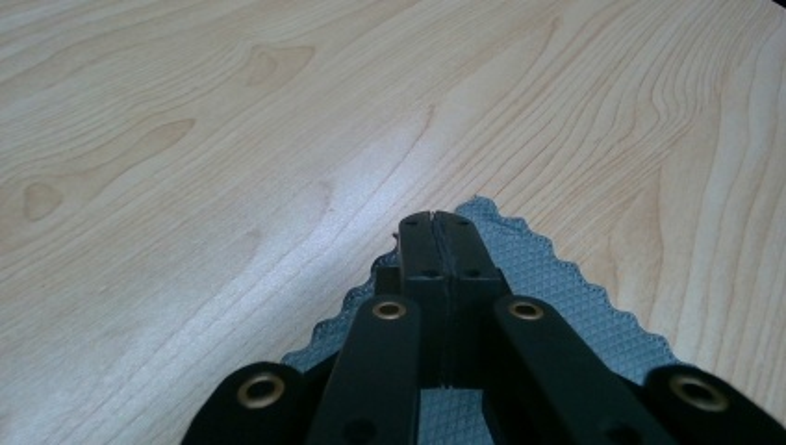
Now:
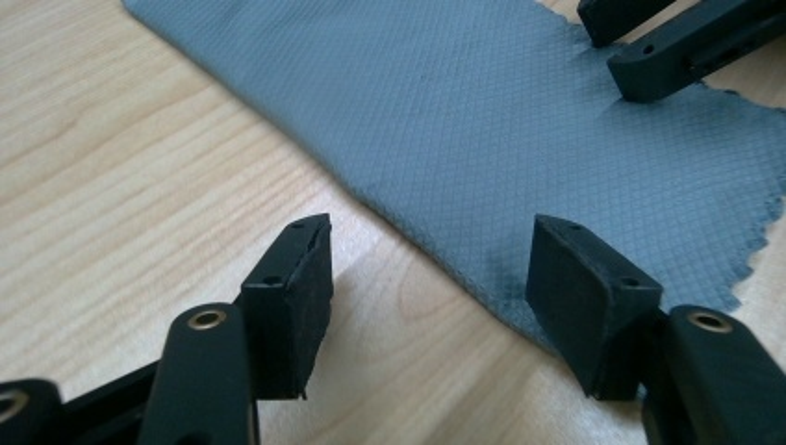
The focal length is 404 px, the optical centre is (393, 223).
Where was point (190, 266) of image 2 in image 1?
out of view
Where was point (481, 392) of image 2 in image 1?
out of view
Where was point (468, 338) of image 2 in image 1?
out of view
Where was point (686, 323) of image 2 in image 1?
on the gripper
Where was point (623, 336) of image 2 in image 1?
on the gripper
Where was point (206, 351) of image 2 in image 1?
on the gripper
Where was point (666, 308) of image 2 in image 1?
on the gripper
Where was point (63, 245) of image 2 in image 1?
out of view
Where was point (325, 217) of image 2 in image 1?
on the gripper
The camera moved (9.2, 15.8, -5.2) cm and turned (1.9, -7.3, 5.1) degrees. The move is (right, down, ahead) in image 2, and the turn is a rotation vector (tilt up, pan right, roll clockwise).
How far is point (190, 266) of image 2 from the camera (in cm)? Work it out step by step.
In image 1: out of view, so can't triangulate
Estimated depth ≈ 11.4 cm
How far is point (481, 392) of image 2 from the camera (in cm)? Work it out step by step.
In image 1: out of view, so can't triangulate
Estimated depth ≈ 9.8 cm
